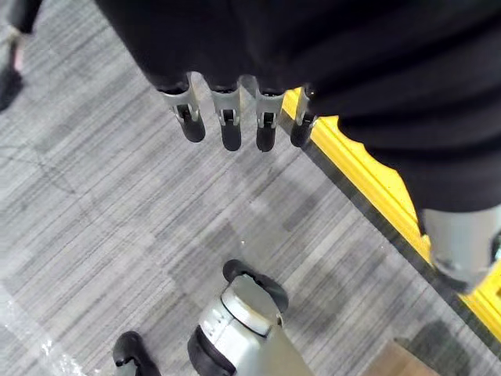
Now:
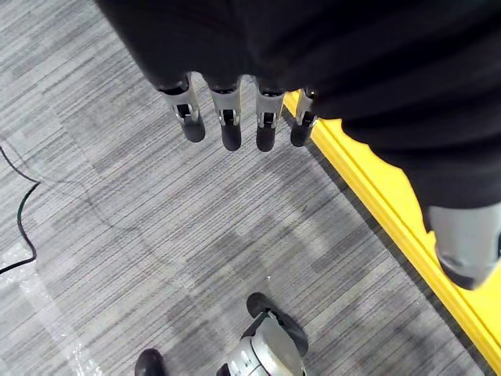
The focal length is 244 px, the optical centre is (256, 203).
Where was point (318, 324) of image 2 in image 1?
[295, 280]
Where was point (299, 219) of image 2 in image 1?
[266, 182]
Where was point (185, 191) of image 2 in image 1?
[145, 165]
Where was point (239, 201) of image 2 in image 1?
[202, 170]
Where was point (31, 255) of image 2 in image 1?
out of view
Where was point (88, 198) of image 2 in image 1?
[34, 183]
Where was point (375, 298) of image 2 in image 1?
[344, 248]
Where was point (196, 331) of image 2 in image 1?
[174, 306]
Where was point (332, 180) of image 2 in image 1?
hidden
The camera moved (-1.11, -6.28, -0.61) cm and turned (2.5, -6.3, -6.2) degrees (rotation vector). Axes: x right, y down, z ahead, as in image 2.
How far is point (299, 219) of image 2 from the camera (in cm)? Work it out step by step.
Match in image 1: (266, 182)
Lens distortion: small
Without the rotation = (266, 182) rotated by (-2.5, 6.3, 6.2) degrees = (295, 195)
Shift in y = 195 − 219 = -24 px
Pixels from centre = 195 − 203 = -8 px
Depth = (focal length × move down − pixels from centre × move ahead) ÷ shift = (244 × (-6.28) − (-8) × (-0.61)) ÷ (-24) = (-1532.32 − 4.88) ÷ (-24) = -1537.2 ÷ (-24) = 64.0 cm
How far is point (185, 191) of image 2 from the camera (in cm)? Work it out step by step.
Match in image 1: (145, 165)
Lens distortion: small
Without the rotation = (145, 165) rotated by (-2.5, 6.3, 6.2) degrees = (180, 167)
Shift in y = 167 − 191 = -24 px
Pixels from centre = 167 − 203 = -36 px
Depth = (focal length × move down − pixels from centre × move ahead) ÷ shift = (244 × (-6.28) − (-36) × (-0.61)) ÷ (-24) = (-1532.32 − 21.96) ÷ (-24) = -1554.28 ÷ (-24) = 64.8 cm
